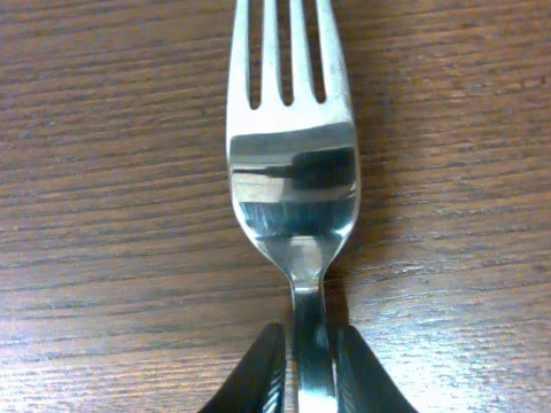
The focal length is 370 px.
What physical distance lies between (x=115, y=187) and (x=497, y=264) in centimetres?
9.8

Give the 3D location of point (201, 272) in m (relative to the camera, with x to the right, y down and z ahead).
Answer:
(-0.019, 0.017, 0.097)

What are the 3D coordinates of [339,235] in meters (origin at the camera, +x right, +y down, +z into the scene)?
(0.014, 0.006, 0.079)

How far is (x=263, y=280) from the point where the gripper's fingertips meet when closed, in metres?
0.019

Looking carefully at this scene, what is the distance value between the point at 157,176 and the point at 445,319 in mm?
82

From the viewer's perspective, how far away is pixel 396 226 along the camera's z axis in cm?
9.0

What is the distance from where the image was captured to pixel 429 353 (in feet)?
0.310

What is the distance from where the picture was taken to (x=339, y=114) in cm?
7.9

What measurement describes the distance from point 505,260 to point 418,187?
0.030 metres

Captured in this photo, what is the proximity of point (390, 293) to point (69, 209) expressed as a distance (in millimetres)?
84

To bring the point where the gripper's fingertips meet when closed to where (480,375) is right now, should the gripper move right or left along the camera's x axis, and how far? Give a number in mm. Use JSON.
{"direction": "right", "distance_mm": 46}

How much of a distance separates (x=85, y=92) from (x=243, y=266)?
0.186ft

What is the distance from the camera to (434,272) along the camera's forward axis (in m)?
0.091

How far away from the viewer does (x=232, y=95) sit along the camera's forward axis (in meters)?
0.084

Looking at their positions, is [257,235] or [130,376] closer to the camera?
[257,235]

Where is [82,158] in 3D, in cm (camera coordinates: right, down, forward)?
(-4.7, -1.2, 9.5)

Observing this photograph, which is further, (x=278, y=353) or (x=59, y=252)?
(x=59, y=252)

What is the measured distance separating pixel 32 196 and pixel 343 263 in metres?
0.080

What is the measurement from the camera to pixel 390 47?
0.084 m

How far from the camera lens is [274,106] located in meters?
0.081

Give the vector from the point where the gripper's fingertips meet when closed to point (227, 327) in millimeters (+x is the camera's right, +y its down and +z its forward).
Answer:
(-20, -3, 4)

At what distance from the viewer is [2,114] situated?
0.096 metres

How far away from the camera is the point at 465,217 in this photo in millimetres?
88
